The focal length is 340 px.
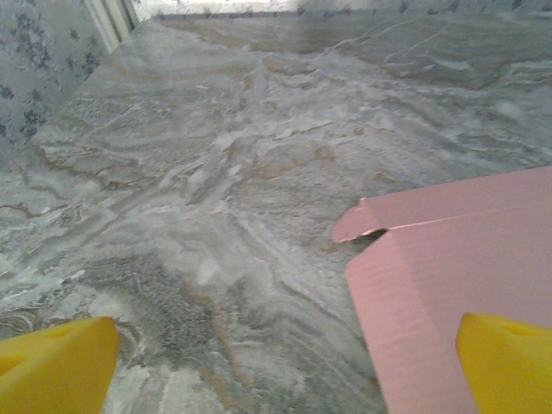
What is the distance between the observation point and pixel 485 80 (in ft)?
0.876

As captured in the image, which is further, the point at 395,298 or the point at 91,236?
the point at 91,236

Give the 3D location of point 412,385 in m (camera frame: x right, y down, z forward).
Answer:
(0.053, 0.071, 0.134)

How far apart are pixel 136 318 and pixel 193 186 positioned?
0.089m

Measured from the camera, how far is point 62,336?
0.077m

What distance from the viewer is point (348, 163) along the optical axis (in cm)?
22.2

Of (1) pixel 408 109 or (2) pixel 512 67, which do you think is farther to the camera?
(2) pixel 512 67

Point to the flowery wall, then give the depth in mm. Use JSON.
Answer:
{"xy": [34, 78], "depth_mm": 324}

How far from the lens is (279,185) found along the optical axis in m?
0.215

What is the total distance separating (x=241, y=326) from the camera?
0.160 metres

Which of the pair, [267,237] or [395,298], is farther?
[267,237]

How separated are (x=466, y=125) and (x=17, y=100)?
1.249 feet

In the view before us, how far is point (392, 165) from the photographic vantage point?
217 mm

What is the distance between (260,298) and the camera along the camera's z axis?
168 mm

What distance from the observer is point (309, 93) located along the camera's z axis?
276 millimetres

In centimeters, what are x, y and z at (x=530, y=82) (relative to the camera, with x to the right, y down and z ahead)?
(19.5, -9.8, 26.1)

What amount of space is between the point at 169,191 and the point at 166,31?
9.98 inches

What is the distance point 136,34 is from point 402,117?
31.4cm
